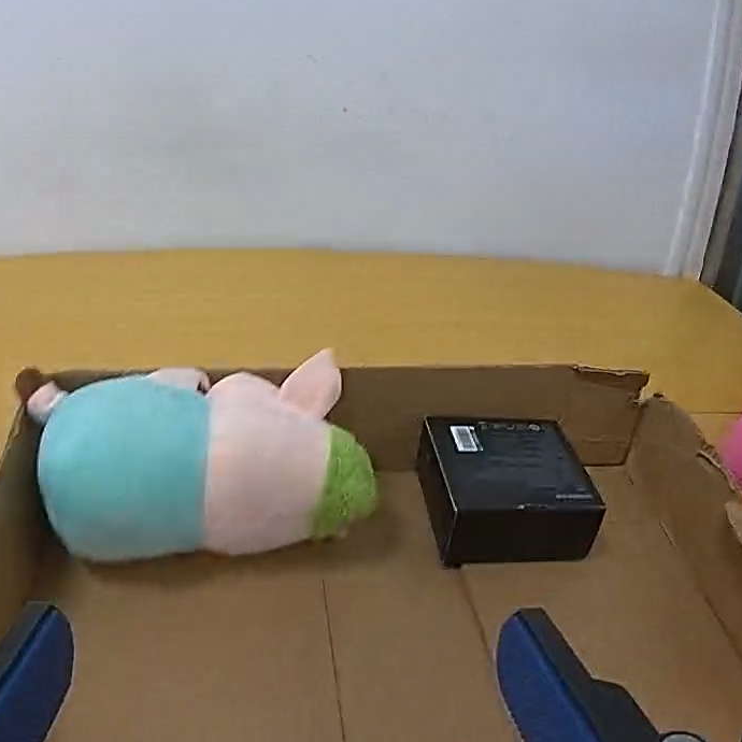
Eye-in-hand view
- Scanning sideways across the image, starting from which edge, left or right, would the small black box seen at [504, 488] turn up sooner?
- Right.
- To blur out the light blue plush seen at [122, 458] for privacy, which half of the image can stay sharp, right or left?
- Right.
- Say the light blue plush is blown leftward. Does it drift toward the edge or the middle of the image?
- The edge.
- Once the photo is flipped left to right, which side of the frame holds the small black box seen at [504, 488], right or left?
- Left.
